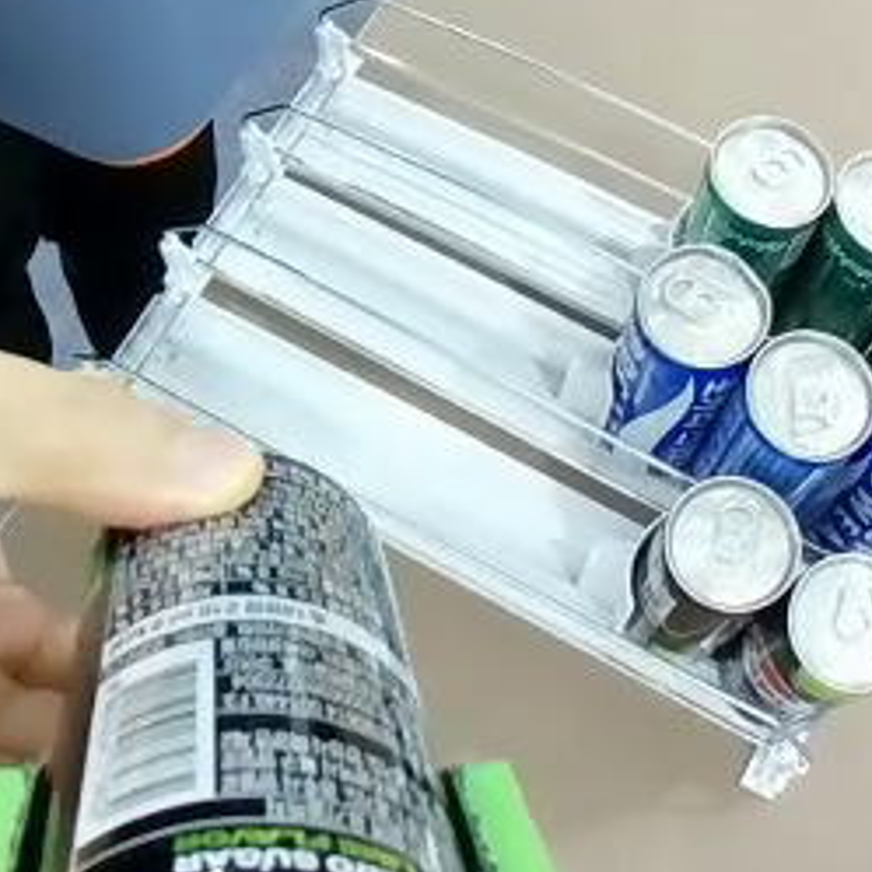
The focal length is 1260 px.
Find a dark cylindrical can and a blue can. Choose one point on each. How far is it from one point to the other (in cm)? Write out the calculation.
Dark cylindrical can: pixel (719, 558), depth ~ 43.8 cm
Blue can: pixel (688, 341), depth ~ 45.2 cm
Difference across the image ~ 8.0 cm
Depth difference = 45.2 - 43.8 = 1.4 cm
Distance = sqrt(difference across the image**2 + depth difference**2) = sqrt(8.0**2 + 1.4**2) = 8.1 cm
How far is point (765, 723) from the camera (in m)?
0.511
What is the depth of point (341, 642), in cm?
15.6
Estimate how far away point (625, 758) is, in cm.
53.7
